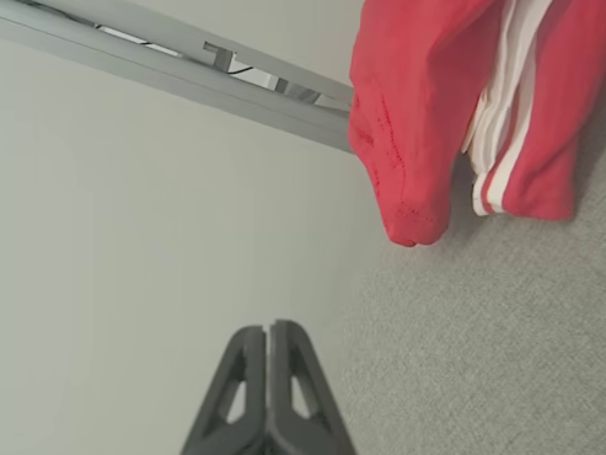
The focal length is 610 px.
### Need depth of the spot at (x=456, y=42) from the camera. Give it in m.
Approximately 0.228 m

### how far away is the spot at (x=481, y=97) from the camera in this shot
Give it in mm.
Approximately 241 mm

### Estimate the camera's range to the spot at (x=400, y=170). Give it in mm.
Approximately 263 mm

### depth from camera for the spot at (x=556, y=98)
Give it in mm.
Approximately 216 mm

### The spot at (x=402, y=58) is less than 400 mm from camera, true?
Yes

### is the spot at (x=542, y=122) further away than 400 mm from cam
No

